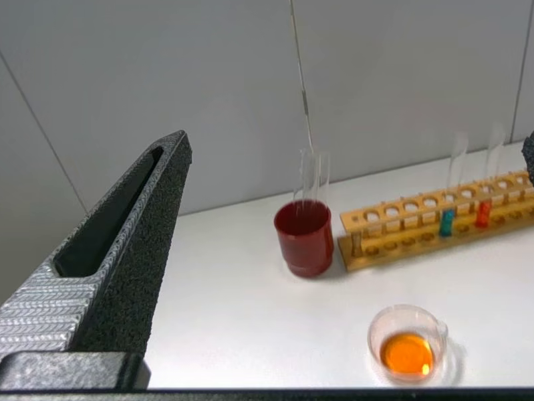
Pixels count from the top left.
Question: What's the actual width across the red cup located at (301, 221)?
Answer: 7.1 centimeters

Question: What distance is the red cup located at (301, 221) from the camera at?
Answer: 64.1 centimeters

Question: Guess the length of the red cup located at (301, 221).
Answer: 10.9 centimeters

